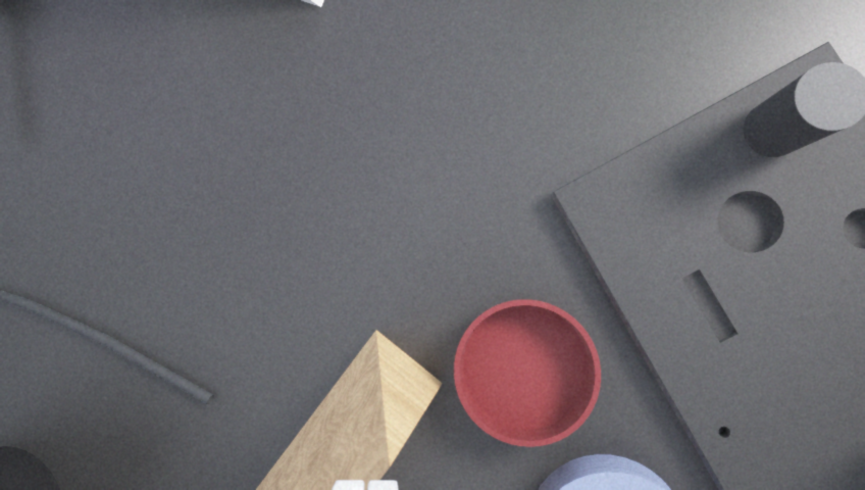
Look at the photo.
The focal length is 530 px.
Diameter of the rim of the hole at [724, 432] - 0.4 cm
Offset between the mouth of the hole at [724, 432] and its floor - 0.6 cm
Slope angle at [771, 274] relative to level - 0 deg
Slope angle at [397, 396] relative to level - 90 deg
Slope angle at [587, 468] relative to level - 90 deg
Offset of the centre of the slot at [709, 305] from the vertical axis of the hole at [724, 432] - 4.5 cm
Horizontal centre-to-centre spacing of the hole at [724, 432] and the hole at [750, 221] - 7.7 cm
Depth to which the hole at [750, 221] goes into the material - 0.7 cm
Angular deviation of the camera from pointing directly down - 9 deg
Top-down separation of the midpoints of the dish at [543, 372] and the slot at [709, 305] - 7.1 cm
